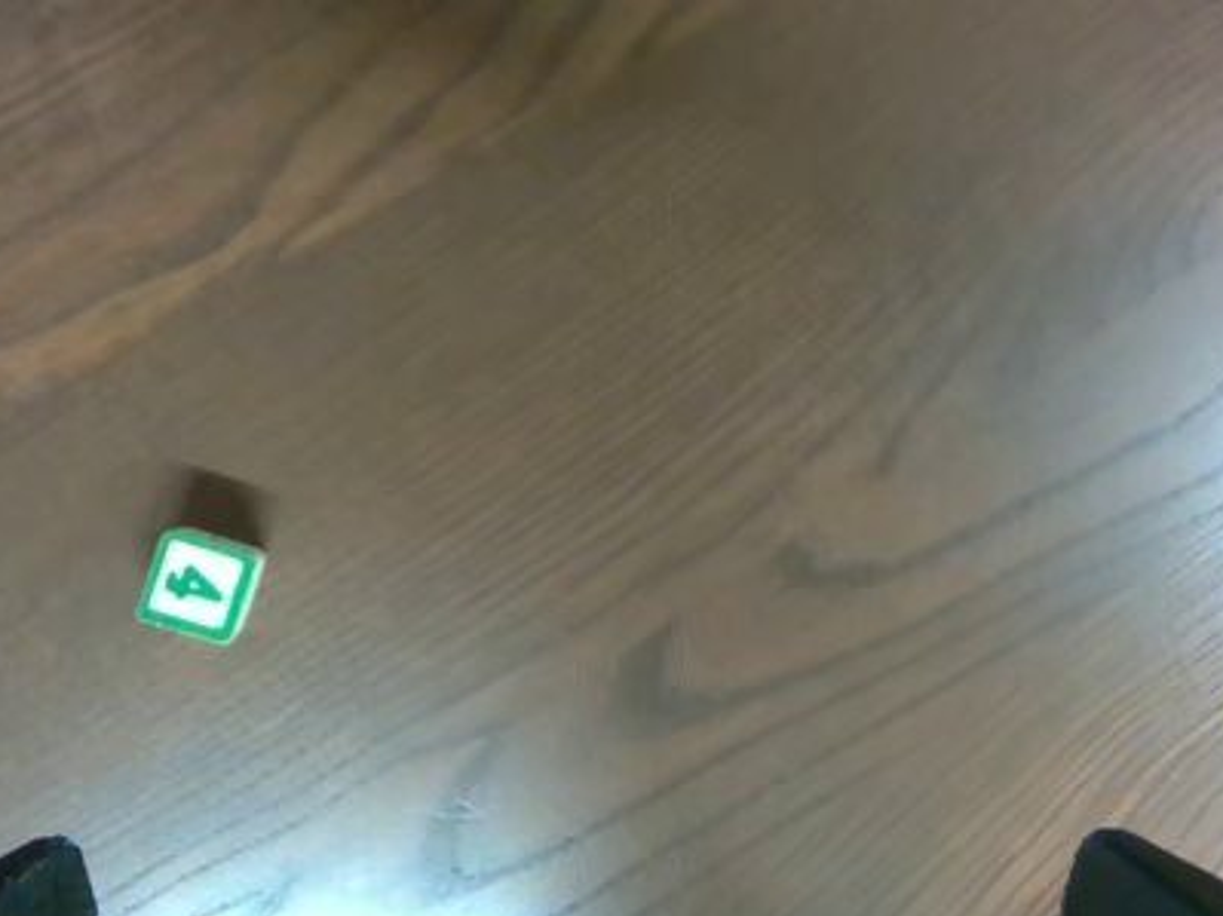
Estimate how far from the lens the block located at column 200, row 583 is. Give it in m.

0.307 metres.

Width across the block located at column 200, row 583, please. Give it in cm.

3.0 centimetres.

